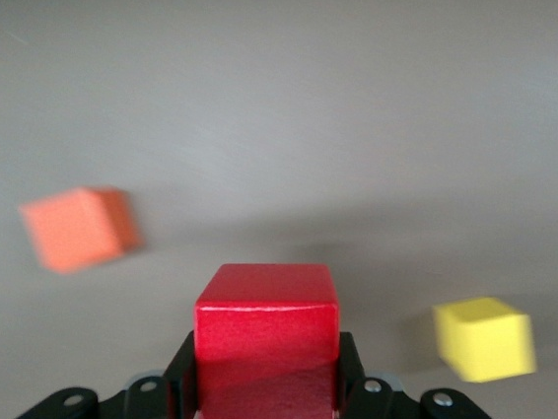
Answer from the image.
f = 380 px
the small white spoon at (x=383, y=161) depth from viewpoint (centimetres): Not found
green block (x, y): Not in frame
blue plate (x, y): Blue plate not found
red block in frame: Yes
